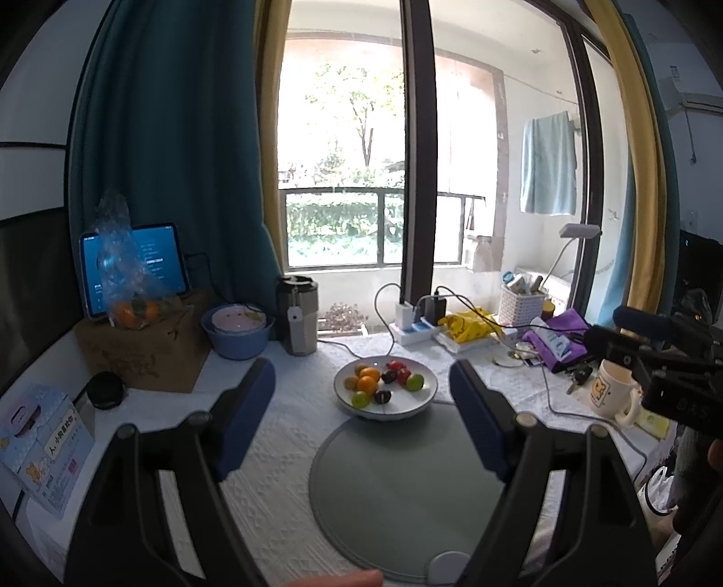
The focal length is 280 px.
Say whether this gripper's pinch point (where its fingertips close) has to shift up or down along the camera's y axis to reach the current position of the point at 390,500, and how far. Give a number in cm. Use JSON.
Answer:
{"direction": "down", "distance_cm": 21.5}

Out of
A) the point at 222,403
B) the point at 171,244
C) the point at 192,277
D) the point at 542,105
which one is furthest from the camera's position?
the point at 542,105

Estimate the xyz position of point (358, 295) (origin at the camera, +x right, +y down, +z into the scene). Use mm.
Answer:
(-6, 32, 2096)

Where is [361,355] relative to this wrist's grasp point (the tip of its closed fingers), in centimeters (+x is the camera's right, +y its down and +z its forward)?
(0.5, 10.4, 45.9)

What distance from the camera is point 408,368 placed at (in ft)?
1.68

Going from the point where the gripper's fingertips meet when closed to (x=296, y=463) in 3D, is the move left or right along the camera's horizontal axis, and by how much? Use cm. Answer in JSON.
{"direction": "left", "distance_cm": 8.4}

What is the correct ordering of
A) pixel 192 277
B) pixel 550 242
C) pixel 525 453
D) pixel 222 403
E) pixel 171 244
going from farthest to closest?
pixel 550 242, pixel 192 277, pixel 171 244, pixel 222 403, pixel 525 453

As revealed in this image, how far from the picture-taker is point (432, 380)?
0.46 meters

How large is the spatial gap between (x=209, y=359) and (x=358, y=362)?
0.33 metres

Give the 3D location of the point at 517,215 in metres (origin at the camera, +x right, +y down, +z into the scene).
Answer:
(1.347, -0.650, 2.026)

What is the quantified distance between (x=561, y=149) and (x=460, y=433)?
5.853ft

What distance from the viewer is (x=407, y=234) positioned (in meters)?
0.72

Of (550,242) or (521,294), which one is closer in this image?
(521,294)

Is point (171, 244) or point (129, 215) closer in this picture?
point (129, 215)

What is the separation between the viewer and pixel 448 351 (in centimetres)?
59.5

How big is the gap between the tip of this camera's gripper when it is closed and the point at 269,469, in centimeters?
28.8

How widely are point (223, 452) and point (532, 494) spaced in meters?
0.09

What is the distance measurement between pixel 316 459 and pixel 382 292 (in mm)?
1805

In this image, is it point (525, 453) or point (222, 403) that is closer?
point (525, 453)

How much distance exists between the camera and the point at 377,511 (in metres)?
0.24

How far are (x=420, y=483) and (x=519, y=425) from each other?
0.957 ft

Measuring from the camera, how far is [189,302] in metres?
0.48

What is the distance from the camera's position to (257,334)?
0.52m

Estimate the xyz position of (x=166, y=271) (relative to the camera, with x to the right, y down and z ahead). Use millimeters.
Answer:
(-409, -44, 485)

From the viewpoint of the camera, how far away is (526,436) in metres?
0.07

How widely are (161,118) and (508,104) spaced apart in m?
2.32

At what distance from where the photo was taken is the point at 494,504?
0.23 m
